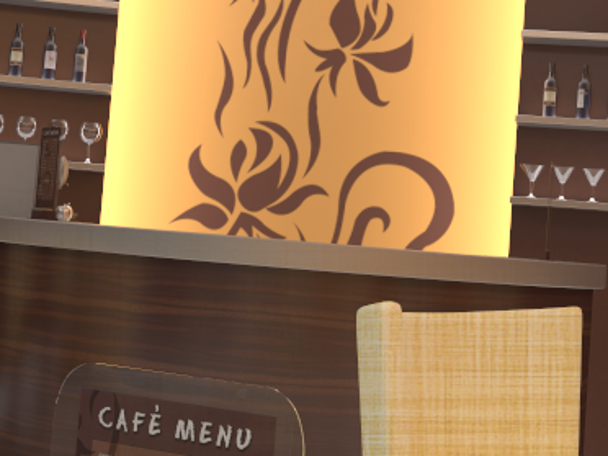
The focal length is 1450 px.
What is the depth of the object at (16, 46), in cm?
773.5
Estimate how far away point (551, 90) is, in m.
7.545
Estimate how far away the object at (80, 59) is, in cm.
778.4
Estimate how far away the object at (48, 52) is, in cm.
776.3
